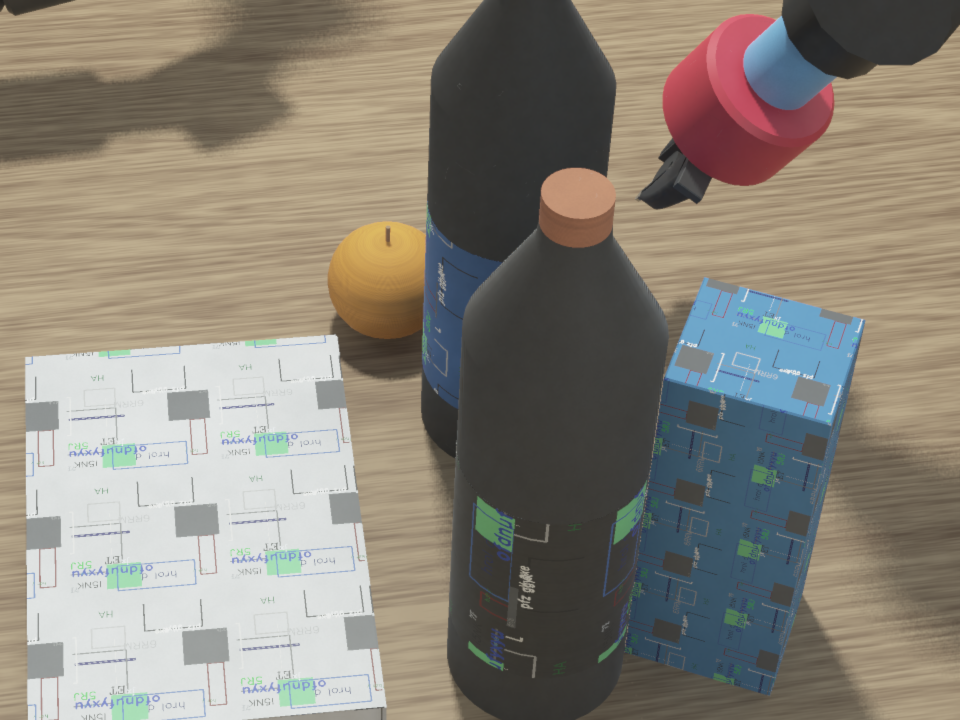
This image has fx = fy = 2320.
From the spot at pixel 149,49 to the box at 739,482 it is 590 mm.
The estimated depth of the bottle at 553,461 from the camera is 980 mm.
The distance from the spot at pixel 802,599 to the bottle at 553,461 is 256 mm.
The camera sees the box at 739,482 at a depth of 1039 mm.
